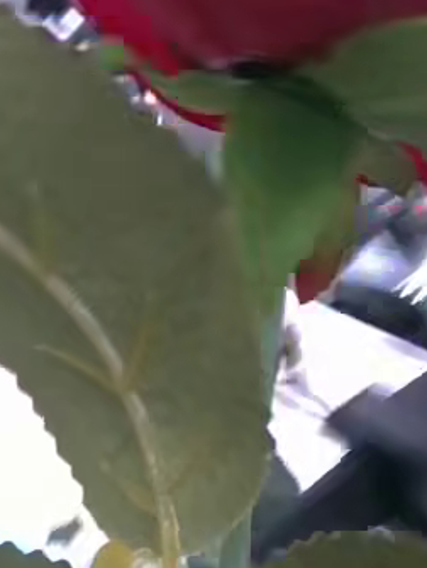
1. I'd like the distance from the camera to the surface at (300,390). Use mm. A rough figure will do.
852
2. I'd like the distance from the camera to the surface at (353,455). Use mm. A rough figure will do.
244
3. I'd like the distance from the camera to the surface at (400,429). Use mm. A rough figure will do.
232
